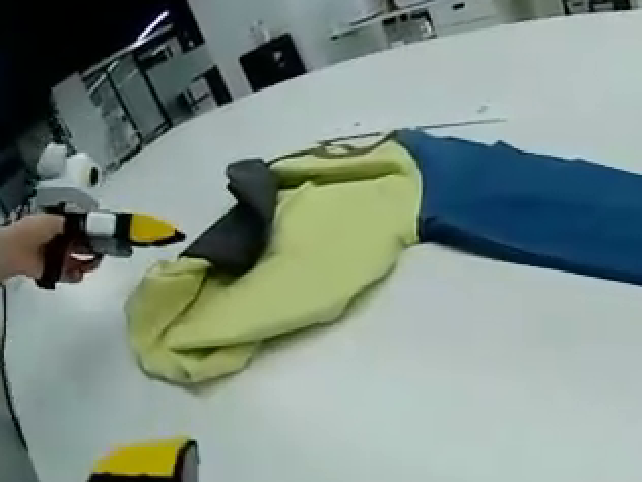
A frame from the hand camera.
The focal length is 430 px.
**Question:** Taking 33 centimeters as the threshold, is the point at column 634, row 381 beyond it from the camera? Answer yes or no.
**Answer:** No

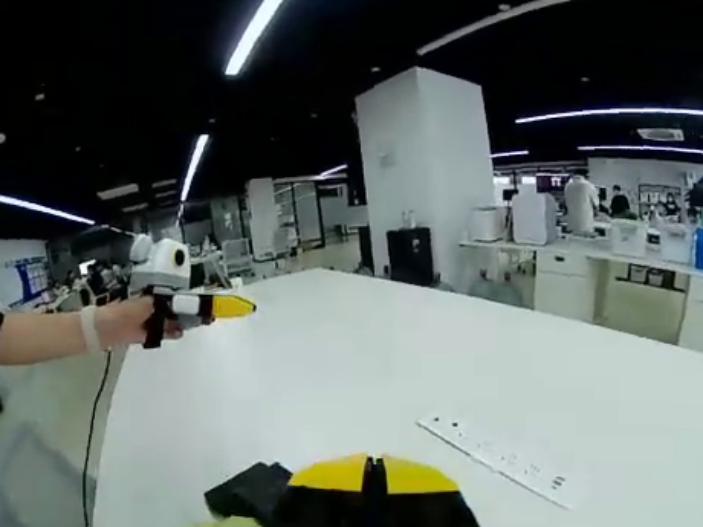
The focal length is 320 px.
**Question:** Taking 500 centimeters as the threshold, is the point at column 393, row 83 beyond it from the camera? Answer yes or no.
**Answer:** No

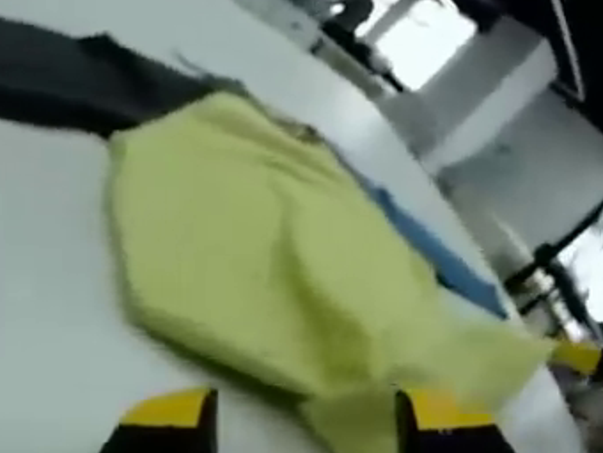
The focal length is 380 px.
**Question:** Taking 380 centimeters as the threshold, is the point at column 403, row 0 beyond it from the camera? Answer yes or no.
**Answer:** Yes

